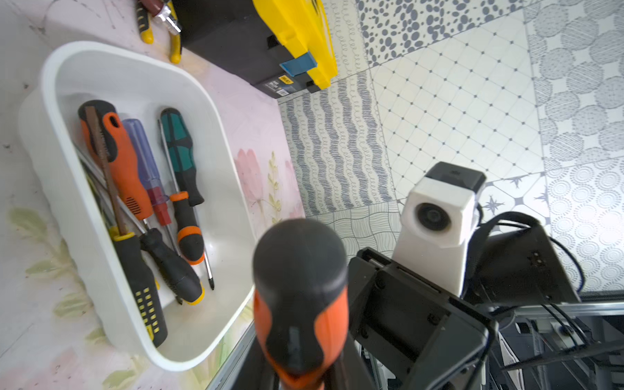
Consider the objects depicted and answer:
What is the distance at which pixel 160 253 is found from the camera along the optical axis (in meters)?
0.217

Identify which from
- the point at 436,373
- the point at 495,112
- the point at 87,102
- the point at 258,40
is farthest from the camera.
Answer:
the point at 495,112

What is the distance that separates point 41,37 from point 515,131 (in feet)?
2.730

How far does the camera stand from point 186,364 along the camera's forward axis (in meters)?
0.178

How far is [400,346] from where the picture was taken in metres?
0.182

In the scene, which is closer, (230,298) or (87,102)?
(87,102)

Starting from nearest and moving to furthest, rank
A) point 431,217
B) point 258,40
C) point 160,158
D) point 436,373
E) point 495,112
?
point 436,373 < point 431,217 < point 160,158 < point 258,40 < point 495,112

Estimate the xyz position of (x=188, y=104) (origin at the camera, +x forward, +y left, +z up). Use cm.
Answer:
(26.8, 14.7, 10.1)

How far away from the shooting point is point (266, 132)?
21.84 inches

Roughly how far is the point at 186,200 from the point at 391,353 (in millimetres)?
239

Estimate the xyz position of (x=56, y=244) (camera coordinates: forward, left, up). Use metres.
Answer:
(0.166, 0.194, -0.035)

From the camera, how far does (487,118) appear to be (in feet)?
1.991

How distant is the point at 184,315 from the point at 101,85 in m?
0.225

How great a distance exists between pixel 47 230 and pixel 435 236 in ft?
0.907

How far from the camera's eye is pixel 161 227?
246mm

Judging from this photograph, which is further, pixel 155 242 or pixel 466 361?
pixel 155 242

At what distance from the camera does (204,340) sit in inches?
8.35

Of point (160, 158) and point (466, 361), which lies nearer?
point (466, 361)

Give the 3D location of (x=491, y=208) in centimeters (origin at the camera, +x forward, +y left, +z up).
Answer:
(64.4, -47.4, -3.2)

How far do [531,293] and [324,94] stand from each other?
2.098ft

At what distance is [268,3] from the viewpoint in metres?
0.277

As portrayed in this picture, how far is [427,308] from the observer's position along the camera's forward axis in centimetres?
16.6

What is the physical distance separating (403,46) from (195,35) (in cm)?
53.4
